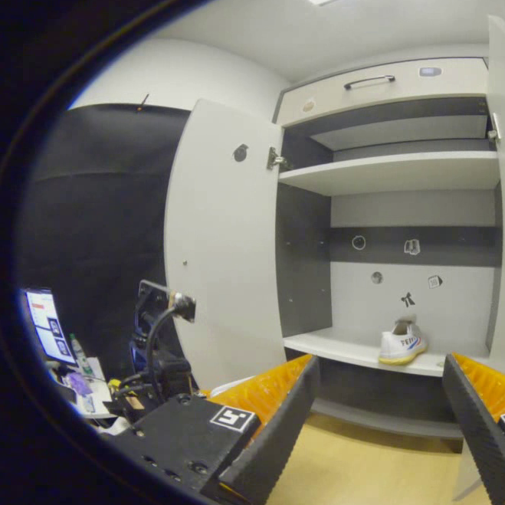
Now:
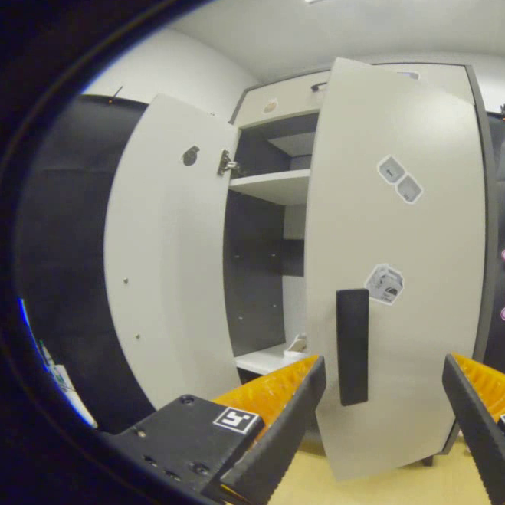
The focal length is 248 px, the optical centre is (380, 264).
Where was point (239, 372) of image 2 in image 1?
[286, 351]
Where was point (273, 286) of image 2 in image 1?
[322, 272]
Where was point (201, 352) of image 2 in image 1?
[251, 331]
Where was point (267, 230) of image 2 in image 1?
[315, 219]
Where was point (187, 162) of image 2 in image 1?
[238, 158]
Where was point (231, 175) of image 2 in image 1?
[280, 169]
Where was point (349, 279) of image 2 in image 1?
moved
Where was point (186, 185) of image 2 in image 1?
[239, 180]
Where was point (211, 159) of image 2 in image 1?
[259, 155]
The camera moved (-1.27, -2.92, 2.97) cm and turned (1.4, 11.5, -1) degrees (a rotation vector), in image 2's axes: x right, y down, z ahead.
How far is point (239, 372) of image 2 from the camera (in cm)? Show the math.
In image 1: (286, 351)
Lens distortion: too large to triangulate
Depth ~ 46.4 cm
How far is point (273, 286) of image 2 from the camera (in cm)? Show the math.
In image 1: (322, 272)
Lens distortion: too large to triangulate
Depth ~ 65.4 cm
